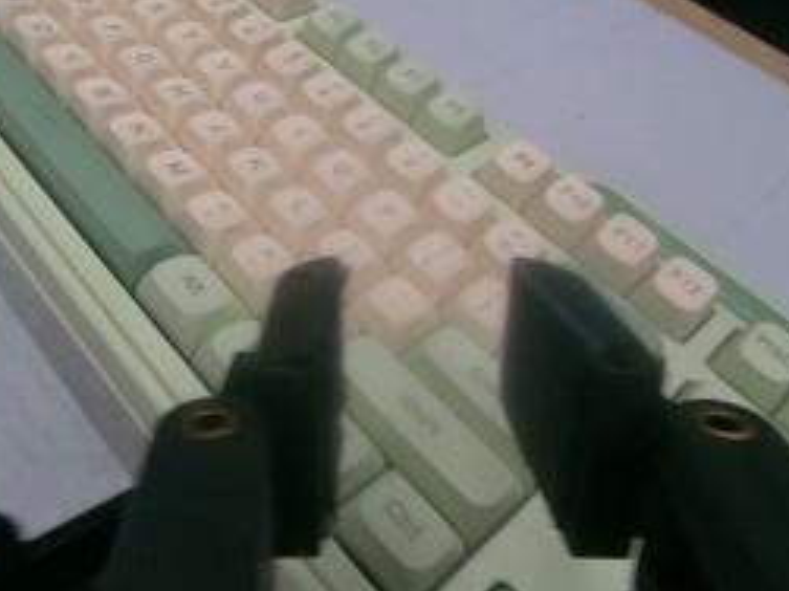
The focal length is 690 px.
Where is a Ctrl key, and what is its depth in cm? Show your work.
Position in the image: (397, 535)
Endpoints: (359, 497), (435, 581)
Size in the image = sqrt((435 - 359)^2 + (581 - 497)^2) = 113 px
Actual size: about 2.1 cm
Depth = focal length * actual size / size in the image = 690 * 2.1 / 113 = 12.8 cm
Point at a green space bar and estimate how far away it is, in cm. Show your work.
Position in the image: (124, 224)
Endpoints: (25, 165), (76, 123)
Size in the image = sqrt((76 - 25)^2 + (165 - 123)^2) = 66 px
Actual size: about 1.7 cm
Depth = focal length * actual size / size in the image = 690 * 1.7 / 66 = 17.8 cm
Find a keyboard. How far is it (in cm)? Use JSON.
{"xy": [193, 130], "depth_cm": 19.1}
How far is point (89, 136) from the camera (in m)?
0.184
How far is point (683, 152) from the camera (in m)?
0.300
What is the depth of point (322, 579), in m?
0.128
